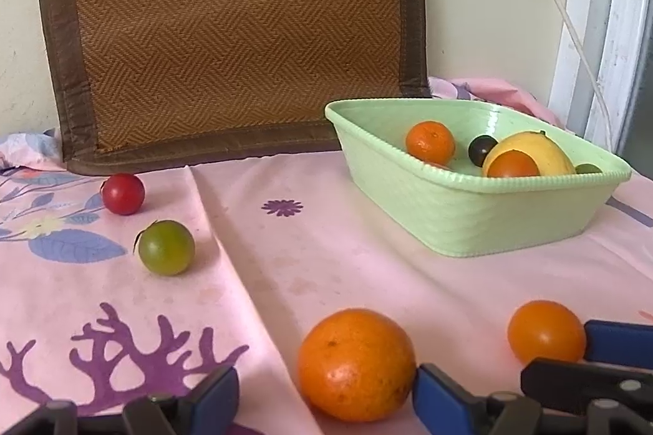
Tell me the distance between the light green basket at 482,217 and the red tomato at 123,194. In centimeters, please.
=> 21.0 cm
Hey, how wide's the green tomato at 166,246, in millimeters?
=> 28 mm
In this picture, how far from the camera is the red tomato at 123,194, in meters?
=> 0.265 m
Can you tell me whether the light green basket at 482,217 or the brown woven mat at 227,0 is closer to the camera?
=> The light green basket
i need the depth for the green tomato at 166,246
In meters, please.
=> 0.210 m
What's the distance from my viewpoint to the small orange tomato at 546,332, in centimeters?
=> 16.9 cm
